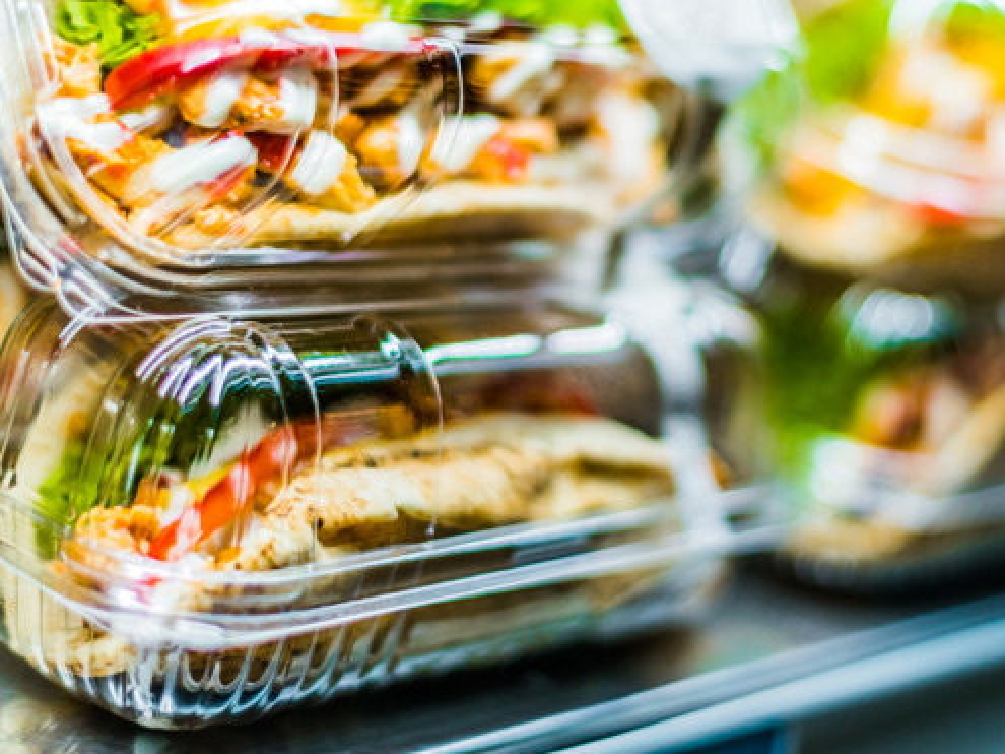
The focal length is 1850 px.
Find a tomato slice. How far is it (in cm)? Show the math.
Position in the image: (222, 55)
Edges: (102, 84), (386, 51)
Size in pixels = sqrt((386 - 102)^2 + (84 - 51)^2) = 286 px
Actual size ≈ 5.6 cm
Depth = focal length * actual size / size in pixels = 1850 * 5.6 / 286 = 36.2 cm
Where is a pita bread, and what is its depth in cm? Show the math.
Position in the image: (423, 218)
Edges: (167, 238), (606, 206)
Size in pixels = sqrt((606 - 167)^2 + (238 - 206)^2) = 440 px
Actual size ≈ 10.0 cm
Depth = focal length * actual size / size in pixels = 1850 * 10.0 / 440 = 42.0 cm
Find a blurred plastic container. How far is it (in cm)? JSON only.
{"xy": [329, 500], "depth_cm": 38.5}
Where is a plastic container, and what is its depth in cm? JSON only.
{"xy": [333, 49], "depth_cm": 38.1}
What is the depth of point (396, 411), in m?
0.398
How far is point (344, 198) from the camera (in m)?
0.391
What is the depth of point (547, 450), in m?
0.429
